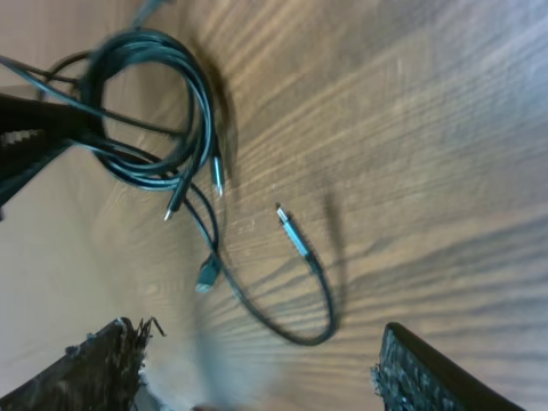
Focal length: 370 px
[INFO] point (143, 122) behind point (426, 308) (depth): 8.3 inches.
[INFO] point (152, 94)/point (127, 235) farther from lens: Point (127, 235).
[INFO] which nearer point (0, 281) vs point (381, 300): Point (381, 300).
